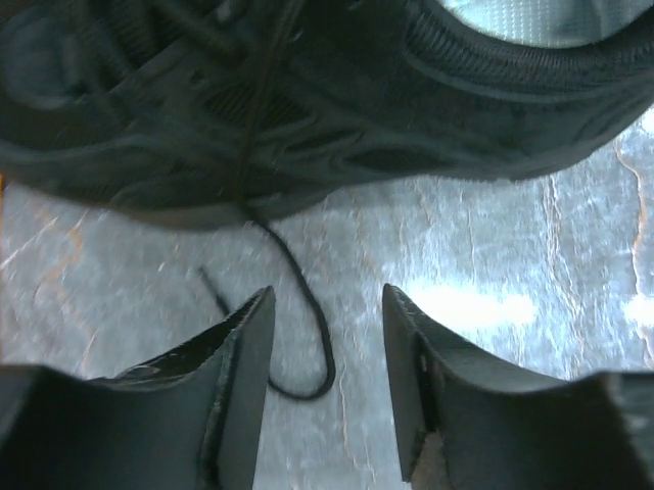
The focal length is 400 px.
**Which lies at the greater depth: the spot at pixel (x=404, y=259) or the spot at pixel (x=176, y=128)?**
the spot at pixel (x=404, y=259)

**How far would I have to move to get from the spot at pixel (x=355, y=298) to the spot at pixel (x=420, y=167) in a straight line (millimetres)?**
83 millimeters

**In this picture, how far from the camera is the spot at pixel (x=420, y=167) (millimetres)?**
138 millimeters

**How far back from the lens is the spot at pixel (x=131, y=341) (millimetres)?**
202 millimeters

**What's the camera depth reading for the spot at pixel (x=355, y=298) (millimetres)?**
199 millimeters

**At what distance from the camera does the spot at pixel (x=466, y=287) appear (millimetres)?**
198 millimeters

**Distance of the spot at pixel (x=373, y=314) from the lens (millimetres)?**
199 millimeters

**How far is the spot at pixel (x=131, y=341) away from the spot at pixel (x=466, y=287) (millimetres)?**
171 millimeters

